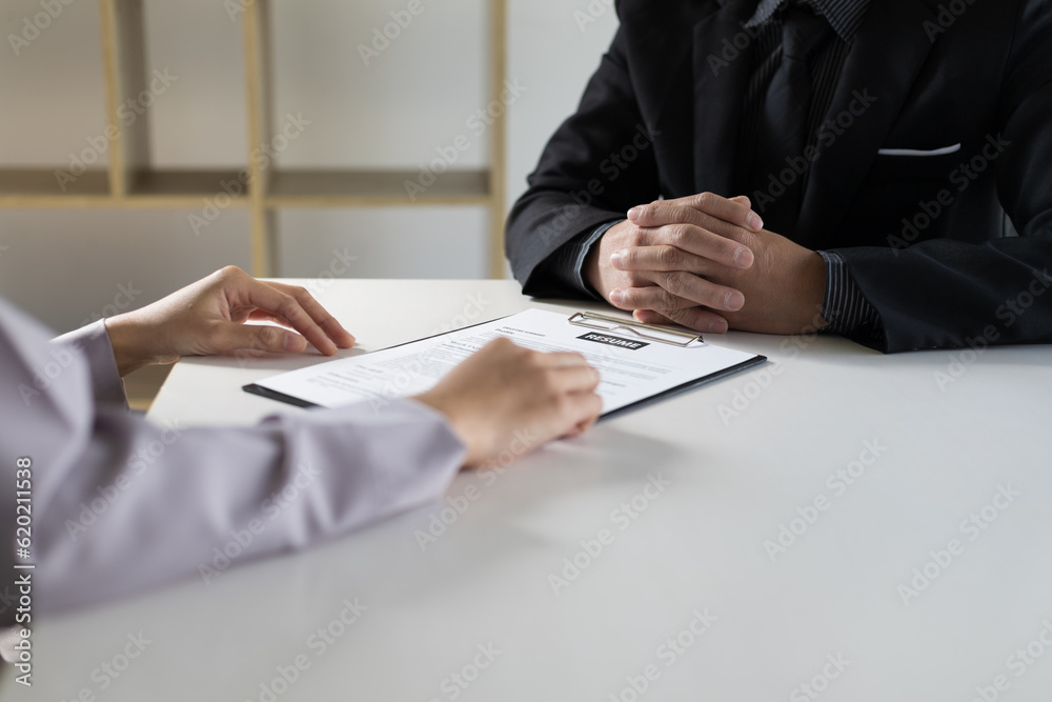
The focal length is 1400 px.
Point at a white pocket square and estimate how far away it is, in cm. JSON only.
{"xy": [919, 152], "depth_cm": 117.5}
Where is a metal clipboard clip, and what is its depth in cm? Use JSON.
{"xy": [633, 328], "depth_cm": 99.7}
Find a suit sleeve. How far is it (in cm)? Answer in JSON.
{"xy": [584, 179], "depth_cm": 127.7}
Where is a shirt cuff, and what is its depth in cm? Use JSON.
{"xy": [97, 361], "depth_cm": 92.2}
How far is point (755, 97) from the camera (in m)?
1.234
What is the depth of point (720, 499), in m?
0.737
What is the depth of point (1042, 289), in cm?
98.8
